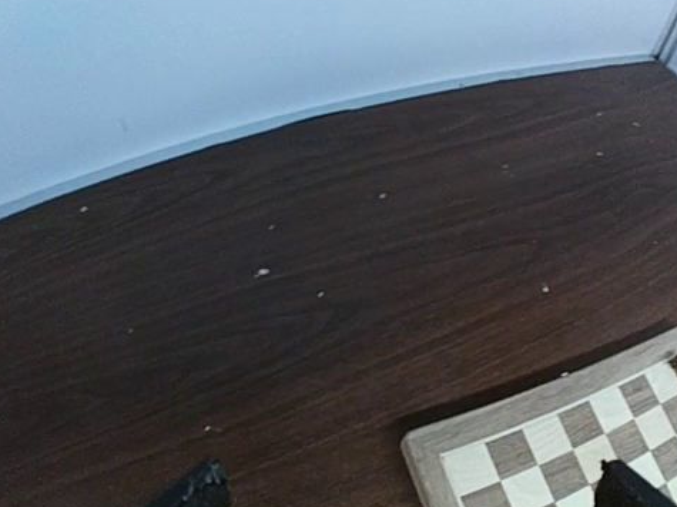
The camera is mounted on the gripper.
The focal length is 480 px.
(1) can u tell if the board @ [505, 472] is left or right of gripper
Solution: Right
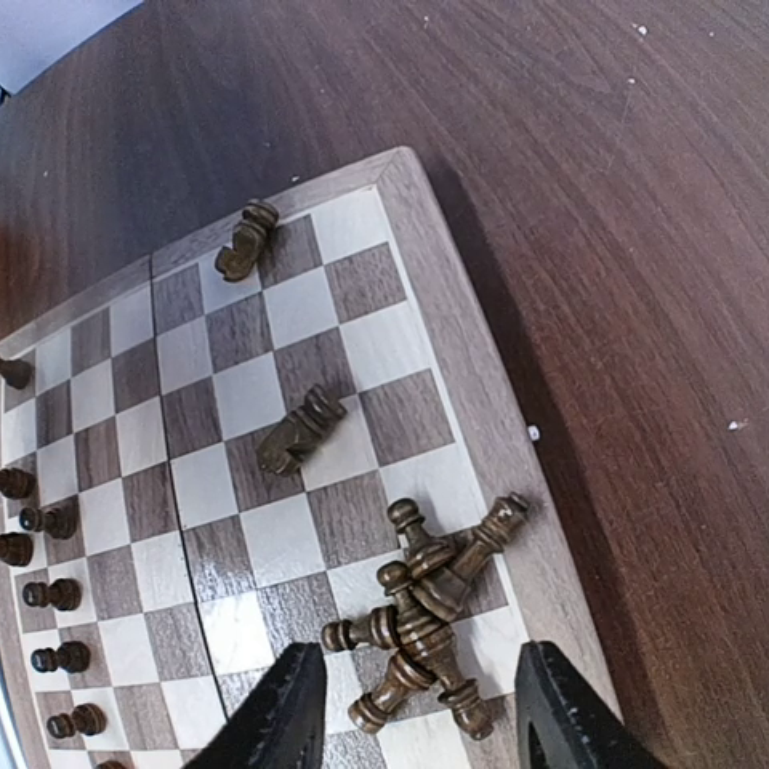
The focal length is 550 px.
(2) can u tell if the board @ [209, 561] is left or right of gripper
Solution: Left
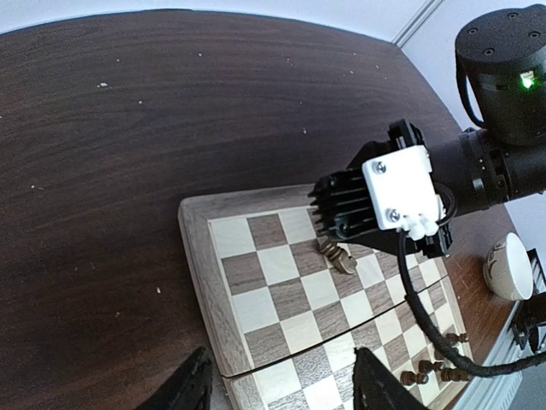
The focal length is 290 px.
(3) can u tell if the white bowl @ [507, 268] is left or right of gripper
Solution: Right
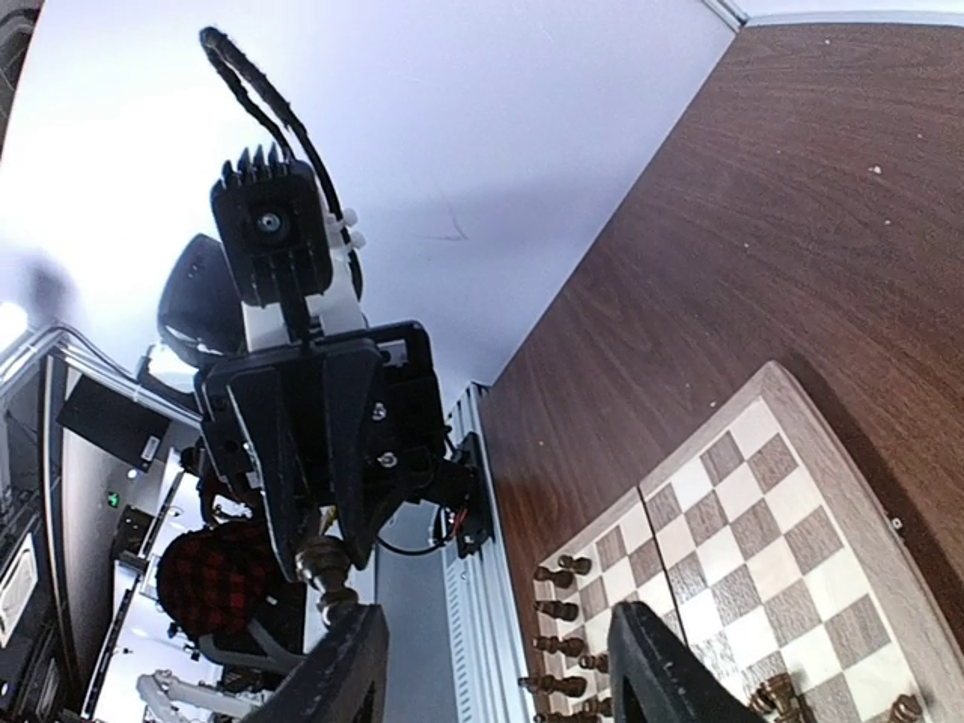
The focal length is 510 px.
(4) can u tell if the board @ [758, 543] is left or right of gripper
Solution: Right
